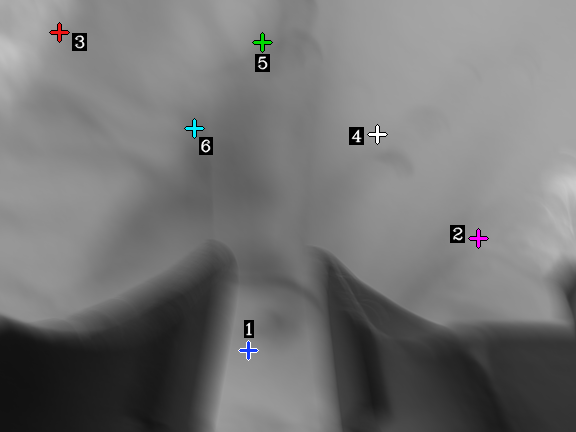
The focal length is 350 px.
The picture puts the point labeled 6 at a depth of 19.0 centimeters.
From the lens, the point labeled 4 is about 21.8 centimeters away.
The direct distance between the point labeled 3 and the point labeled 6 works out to 7.7 centimeters.
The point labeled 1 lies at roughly 23.0 centimeters from the camera.
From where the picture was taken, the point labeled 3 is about 17.0 centimeters away.
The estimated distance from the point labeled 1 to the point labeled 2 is 17.8 centimeters.
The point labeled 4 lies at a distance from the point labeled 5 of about 8.7 centimeters.
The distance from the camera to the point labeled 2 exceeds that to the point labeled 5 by 6.3 centimeters.
